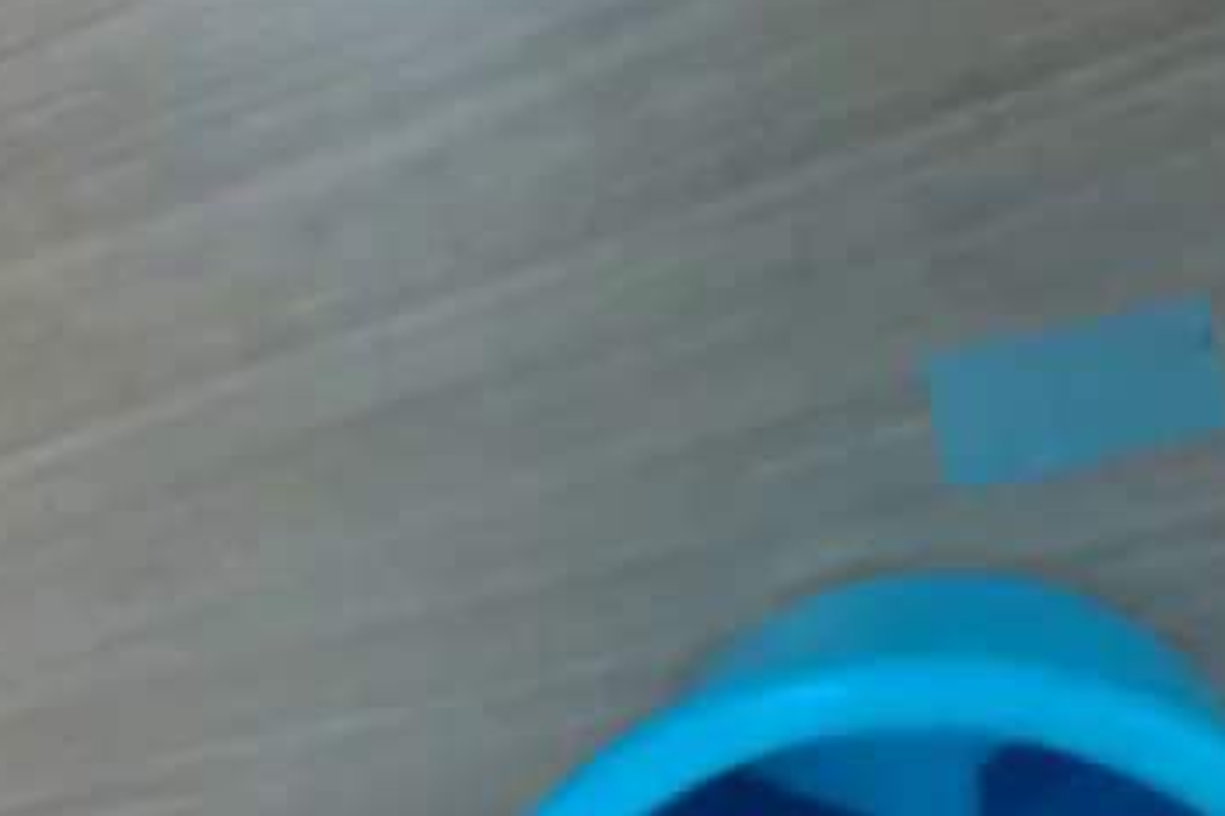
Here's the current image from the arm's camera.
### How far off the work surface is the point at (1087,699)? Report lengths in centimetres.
7.4 cm

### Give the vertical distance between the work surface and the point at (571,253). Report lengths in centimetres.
0.0 cm

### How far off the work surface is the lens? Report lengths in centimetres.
25.5 cm

